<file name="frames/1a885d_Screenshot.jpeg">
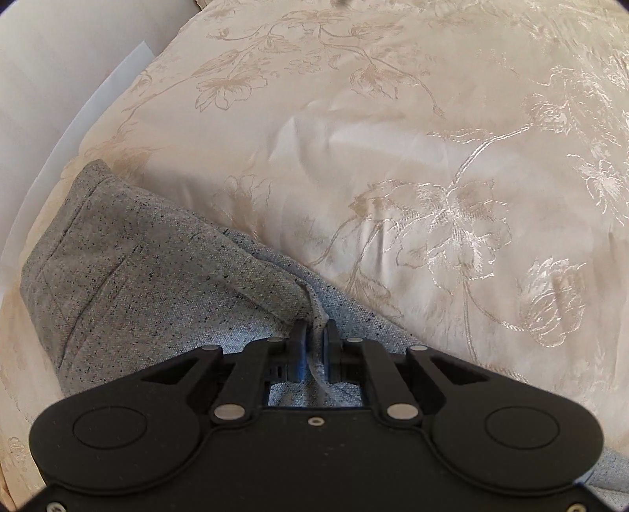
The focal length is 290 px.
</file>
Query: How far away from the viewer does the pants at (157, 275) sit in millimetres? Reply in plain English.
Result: Along the camera's viewing axis, the pants at (157, 275) is 161 millimetres out.
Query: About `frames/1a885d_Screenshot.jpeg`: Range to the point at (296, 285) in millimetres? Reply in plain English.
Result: The range from the camera to the point at (296, 285) is 150 millimetres.
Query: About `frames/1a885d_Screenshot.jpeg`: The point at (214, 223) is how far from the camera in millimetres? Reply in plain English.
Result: Seen from the camera, the point at (214, 223) lies at a depth of 185 millimetres.
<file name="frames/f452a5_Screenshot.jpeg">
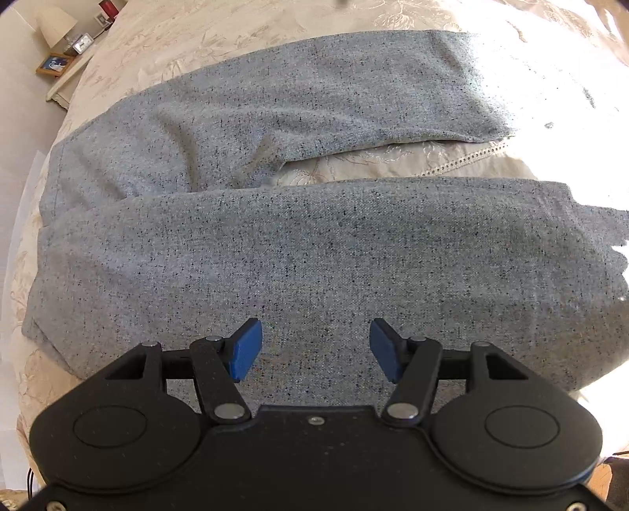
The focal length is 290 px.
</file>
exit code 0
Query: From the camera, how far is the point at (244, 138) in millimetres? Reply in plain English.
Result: The point at (244, 138) appears at a camera distance of 246 millimetres.
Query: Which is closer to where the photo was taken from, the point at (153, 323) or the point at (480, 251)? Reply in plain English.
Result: Comparing the point at (153, 323) and the point at (480, 251), the smaller distance from the camera belongs to the point at (480, 251).
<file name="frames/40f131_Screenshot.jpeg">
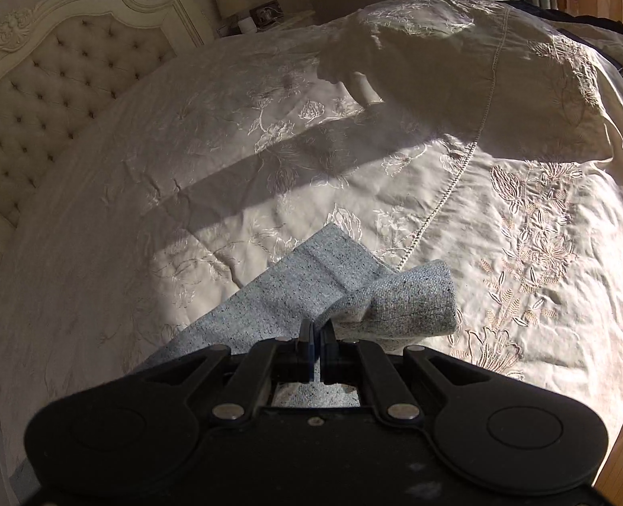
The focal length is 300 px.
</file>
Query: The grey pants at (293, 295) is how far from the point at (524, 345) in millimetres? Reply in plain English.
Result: From the point at (524, 345) to the grey pants at (293, 295) it is 243 millimetres.
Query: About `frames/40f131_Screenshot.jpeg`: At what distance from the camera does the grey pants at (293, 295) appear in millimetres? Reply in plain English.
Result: Measured from the camera, the grey pants at (293, 295) is 321 millimetres away.
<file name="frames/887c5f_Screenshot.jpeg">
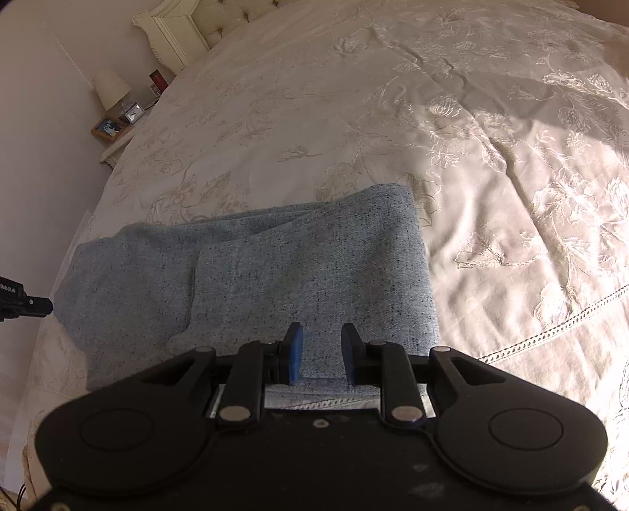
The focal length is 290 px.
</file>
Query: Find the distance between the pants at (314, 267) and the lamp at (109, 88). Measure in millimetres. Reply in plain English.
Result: A string stretched from the pants at (314, 267) to the lamp at (109, 88) would measure 1822 millimetres.
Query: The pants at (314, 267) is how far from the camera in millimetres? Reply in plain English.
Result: The pants at (314, 267) sits 253 millimetres from the camera.
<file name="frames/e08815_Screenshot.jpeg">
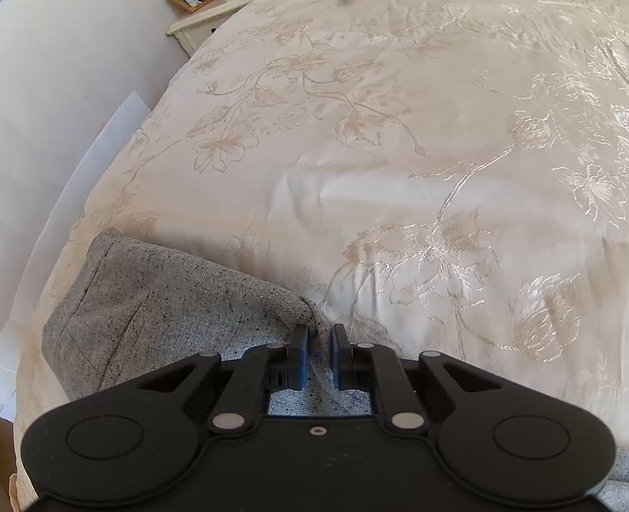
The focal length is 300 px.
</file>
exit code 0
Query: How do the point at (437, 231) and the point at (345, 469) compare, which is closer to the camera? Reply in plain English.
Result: In this photo, of the point at (437, 231) and the point at (345, 469), the one closer to the camera is the point at (345, 469).
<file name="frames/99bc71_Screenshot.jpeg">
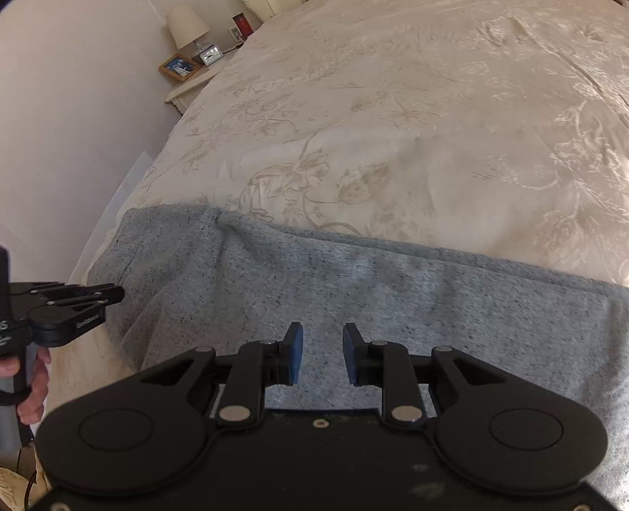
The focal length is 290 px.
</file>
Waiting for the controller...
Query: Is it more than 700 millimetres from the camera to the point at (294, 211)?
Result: no
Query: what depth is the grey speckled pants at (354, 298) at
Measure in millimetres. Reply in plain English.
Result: The grey speckled pants at (354, 298) appears at a camera distance of 211 millimetres.
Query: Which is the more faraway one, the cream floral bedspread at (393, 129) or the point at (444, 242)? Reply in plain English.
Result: Of the two, the cream floral bedspread at (393, 129) and the point at (444, 242), the farther is the cream floral bedspread at (393, 129).
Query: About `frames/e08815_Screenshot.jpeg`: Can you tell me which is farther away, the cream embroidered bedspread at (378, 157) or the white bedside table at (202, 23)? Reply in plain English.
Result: In terms of distance to the camera, between the cream embroidered bedspread at (378, 157) and the white bedside table at (202, 23) the larger belongs to the white bedside table.
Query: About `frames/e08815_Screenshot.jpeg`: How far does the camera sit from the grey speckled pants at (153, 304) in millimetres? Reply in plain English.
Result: The grey speckled pants at (153, 304) has a depth from the camera of 181 millimetres.
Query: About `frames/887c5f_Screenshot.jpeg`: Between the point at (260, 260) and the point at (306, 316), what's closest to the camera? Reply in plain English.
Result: Between the point at (306, 316) and the point at (260, 260), the nearer to the camera turns out to be the point at (306, 316).
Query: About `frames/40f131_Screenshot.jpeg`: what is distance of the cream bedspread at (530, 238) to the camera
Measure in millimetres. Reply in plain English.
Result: The cream bedspread at (530, 238) is at a depth of 263 millimetres.
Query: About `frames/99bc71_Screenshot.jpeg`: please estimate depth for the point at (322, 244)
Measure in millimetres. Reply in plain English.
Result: The point at (322, 244) is at a depth of 241 millimetres.
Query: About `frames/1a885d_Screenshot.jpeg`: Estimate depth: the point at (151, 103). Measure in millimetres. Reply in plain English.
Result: The point at (151, 103) has a depth from the camera of 260 millimetres.
